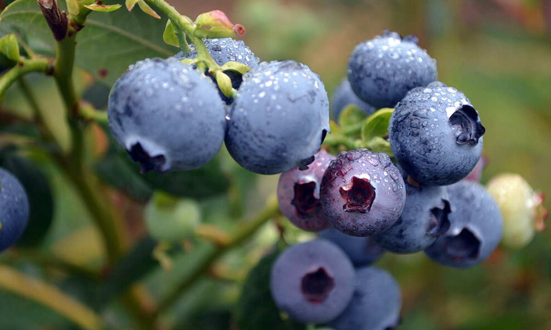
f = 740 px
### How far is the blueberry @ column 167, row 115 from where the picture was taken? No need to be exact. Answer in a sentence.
The depth of the blueberry @ column 167, row 115 is 9 centimeters.

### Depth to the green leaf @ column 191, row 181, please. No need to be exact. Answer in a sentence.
Along the camera's viewing axis, the green leaf @ column 191, row 181 is 14 centimeters out.

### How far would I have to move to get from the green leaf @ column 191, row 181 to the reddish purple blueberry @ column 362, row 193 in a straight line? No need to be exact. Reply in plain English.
Straight-line distance, the green leaf @ column 191, row 181 to the reddish purple blueberry @ column 362, row 193: 5 centimeters.

